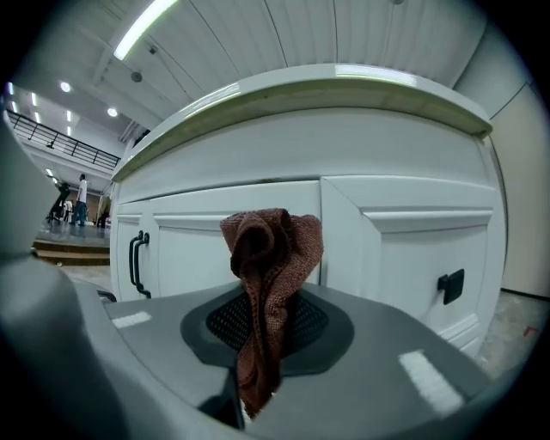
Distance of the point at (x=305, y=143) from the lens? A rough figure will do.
about 5 in
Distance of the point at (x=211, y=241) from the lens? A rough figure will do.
about 6 in
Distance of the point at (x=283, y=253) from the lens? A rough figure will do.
about 3 in
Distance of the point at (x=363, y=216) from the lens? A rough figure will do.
about 4 in
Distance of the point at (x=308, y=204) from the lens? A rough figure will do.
about 4 in
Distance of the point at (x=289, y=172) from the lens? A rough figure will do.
about 5 in
